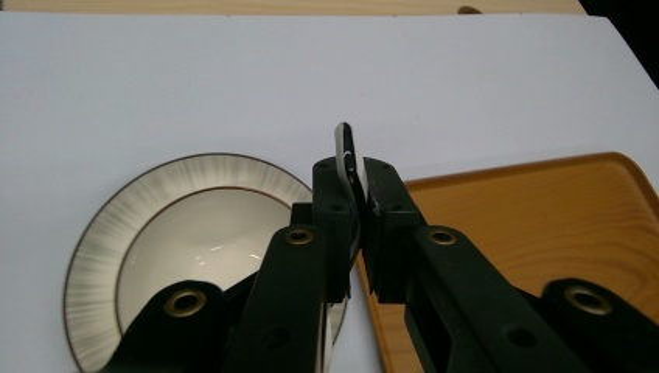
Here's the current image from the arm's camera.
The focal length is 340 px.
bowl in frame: True.
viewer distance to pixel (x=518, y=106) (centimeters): 40.7
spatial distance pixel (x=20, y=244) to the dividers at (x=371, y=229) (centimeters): Dividers not found.
